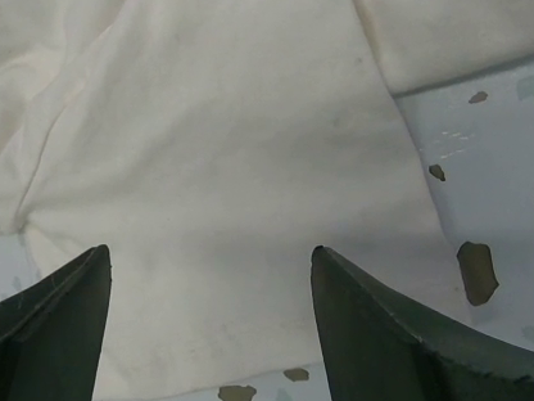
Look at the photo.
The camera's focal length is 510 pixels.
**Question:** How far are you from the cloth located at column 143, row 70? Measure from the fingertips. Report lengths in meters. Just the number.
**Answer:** 0.100

